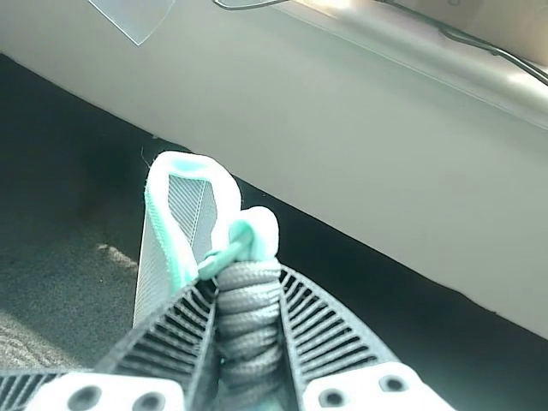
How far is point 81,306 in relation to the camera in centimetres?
38.7

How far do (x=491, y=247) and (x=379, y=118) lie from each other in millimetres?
187

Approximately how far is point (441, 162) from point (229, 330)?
13.14 inches

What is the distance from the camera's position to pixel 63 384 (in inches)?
2.76

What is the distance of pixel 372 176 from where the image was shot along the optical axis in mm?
436

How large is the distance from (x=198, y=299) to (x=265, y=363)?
2.5 cm

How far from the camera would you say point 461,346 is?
448mm

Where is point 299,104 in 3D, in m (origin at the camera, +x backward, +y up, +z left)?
(-0.421, 0.110, -0.013)

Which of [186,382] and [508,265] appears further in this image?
[508,265]

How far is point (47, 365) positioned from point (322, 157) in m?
0.341

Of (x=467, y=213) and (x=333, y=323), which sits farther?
(x=467, y=213)

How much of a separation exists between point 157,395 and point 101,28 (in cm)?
53.5

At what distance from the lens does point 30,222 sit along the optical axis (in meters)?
0.437

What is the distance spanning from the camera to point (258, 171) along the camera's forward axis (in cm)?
52.2

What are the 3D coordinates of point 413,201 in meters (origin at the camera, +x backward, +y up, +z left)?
(-0.429, 0.005, -0.141)

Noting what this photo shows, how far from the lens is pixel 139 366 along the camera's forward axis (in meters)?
0.082

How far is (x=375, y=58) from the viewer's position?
34.7 centimetres

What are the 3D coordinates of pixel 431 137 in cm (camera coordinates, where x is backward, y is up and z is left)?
(-37.0, 6.5, -13.8)

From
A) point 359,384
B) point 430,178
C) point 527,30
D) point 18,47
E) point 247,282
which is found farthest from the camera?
point 18,47

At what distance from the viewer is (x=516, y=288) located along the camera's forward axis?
434mm

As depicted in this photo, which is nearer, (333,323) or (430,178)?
(333,323)

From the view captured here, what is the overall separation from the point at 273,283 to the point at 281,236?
15.27 inches

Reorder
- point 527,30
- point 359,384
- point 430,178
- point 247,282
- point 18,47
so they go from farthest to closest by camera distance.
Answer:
point 18,47, point 430,178, point 527,30, point 247,282, point 359,384
